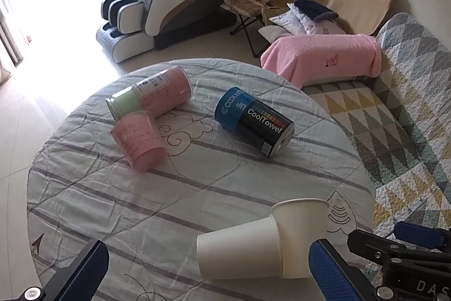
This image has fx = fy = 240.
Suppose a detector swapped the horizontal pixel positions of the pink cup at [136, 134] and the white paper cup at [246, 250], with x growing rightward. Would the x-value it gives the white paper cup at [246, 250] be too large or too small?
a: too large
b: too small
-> b: too small
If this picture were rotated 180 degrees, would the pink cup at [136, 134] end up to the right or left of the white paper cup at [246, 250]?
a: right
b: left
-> a: right
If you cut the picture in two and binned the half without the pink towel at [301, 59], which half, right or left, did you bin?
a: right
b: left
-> b: left
